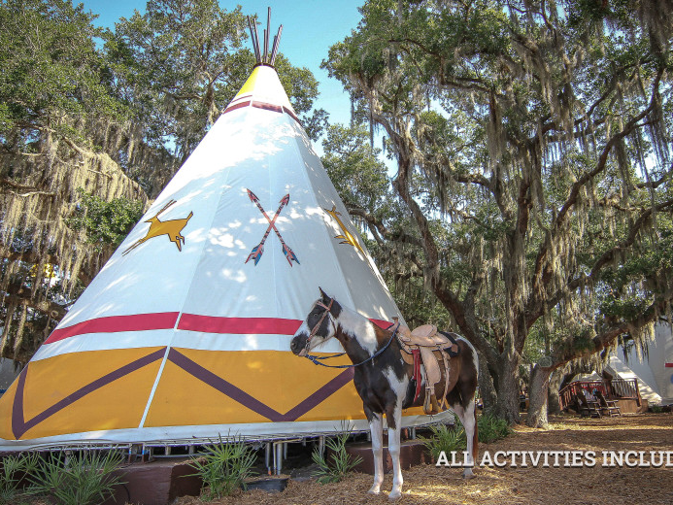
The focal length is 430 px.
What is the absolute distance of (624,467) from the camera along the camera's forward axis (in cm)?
573

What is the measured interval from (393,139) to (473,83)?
240cm

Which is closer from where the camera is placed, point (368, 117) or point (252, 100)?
point (252, 100)

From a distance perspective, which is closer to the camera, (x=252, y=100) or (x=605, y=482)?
(x=605, y=482)

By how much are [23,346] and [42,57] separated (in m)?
9.28

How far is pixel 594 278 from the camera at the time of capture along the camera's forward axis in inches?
426

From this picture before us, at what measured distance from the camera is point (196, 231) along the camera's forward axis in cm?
721

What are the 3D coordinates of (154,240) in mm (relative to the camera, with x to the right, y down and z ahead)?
(-3063, -205, 7337)

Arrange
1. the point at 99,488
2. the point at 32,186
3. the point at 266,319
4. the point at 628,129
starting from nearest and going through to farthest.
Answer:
the point at 99,488 < the point at 266,319 < the point at 628,129 < the point at 32,186

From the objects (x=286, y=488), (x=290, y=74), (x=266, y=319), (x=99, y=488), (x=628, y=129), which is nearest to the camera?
(x=99, y=488)

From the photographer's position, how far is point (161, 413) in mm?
4996

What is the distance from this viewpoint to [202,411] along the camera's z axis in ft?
16.8

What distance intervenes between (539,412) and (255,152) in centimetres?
996

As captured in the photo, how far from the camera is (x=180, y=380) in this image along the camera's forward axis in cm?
535

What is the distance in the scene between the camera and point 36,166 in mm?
11629

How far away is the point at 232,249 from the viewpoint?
23.0 ft

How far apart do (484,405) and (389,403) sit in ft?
32.8

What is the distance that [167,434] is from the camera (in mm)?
4846

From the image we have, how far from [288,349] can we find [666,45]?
7.50m

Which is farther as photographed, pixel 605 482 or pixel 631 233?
pixel 631 233

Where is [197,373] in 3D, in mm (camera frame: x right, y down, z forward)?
(-1745, 1518, 5463)

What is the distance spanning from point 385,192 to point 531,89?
6.12m

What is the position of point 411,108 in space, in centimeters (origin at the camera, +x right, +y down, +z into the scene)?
(204, -393, 1182)
